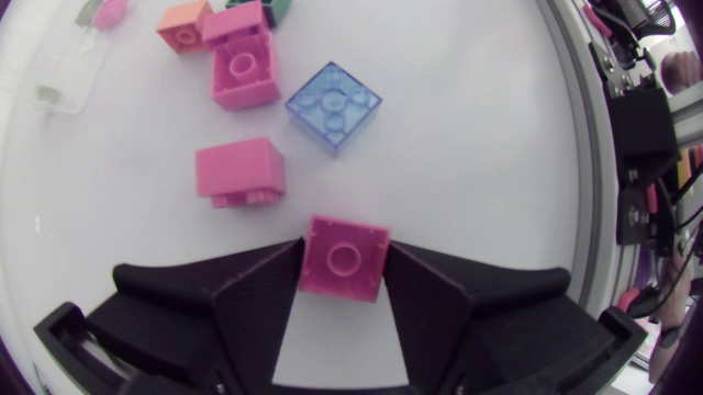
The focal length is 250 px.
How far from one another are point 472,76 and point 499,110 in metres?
0.027

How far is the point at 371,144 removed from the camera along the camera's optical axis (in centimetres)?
12.1

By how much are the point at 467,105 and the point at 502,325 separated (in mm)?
122

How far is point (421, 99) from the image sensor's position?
4.93 inches

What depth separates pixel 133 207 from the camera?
112mm

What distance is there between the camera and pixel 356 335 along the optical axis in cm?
10.9

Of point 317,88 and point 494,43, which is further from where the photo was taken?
point 494,43

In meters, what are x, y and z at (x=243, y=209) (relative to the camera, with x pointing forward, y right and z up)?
(0.115, -0.048, -0.015)

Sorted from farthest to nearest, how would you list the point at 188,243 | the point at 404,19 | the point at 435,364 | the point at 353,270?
the point at 404,19 → the point at 188,243 → the point at 353,270 → the point at 435,364

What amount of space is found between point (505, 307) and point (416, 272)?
0.032 m

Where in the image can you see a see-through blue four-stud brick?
[332,105]

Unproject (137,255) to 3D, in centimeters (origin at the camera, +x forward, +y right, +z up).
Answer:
(10.9, -12.4, -4.6)

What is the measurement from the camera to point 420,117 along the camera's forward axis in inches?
4.87

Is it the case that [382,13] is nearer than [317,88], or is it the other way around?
[317,88]

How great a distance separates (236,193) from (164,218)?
0.066 metres

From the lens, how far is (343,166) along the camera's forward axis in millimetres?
119

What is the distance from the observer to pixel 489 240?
117 mm

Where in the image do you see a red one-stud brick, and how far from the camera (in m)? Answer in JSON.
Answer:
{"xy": [343, 255], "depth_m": 0.091}

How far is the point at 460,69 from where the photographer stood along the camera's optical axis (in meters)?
0.129
